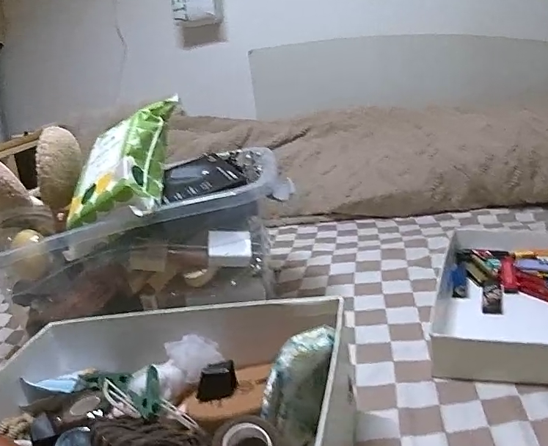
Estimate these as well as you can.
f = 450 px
Operator: Find the distance between the brown tape roll at x=247, y=444 and the camera.
a. 48.5 cm
b. 24.7 cm
Robot: b
Operator: What depth would a depth sensor at the camera report for the point at x=67, y=97?
a. 31.6 cm
b. 51.1 cm
c. 82.5 cm
d. 133.2 cm
Robot: d
Operator: Next, the distance between the point at x=508, y=314 and the brown tape roll at x=247, y=444.
a. 37.2 cm
b. 19.2 cm
c. 72.0 cm
d. 9.9 cm
Robot: a
